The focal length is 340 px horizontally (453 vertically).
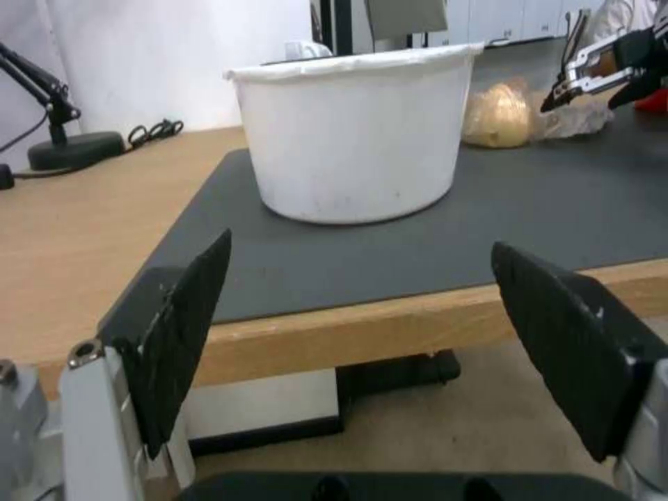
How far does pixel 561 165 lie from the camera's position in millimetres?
337

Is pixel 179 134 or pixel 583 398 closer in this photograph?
pixel 583 398

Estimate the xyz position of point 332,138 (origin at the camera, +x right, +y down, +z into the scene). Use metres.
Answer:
(0.000, -0.057, 0.230)

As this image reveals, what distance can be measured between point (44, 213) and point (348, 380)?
39.51 inches

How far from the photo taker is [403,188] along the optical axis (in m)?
0.253

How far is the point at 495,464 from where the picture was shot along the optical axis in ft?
3.173

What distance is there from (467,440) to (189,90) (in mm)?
1064

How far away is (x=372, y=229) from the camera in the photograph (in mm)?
257

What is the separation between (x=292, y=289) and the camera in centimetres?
20.2

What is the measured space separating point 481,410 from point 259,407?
727 millimetres

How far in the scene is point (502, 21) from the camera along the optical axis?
113.17 inches

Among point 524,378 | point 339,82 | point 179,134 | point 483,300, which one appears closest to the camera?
point 483,300

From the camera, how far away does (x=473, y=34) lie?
2854 mm

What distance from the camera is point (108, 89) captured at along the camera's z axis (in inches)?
30.72

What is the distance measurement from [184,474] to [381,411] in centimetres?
63.8

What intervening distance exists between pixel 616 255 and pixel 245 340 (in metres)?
0.220

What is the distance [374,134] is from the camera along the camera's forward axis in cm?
22.9

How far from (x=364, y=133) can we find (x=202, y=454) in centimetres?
110.8

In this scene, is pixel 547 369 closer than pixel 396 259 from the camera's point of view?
Yes

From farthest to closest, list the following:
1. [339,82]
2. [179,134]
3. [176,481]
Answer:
[176,481]
[179,134]
[339,82]

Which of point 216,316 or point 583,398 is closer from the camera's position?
point 583,398

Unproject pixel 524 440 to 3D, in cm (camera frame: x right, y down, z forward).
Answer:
(58.2, 43.0, 101.6)

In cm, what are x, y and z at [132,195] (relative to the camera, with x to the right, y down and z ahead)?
(-23.0, -4.8, 38.9)
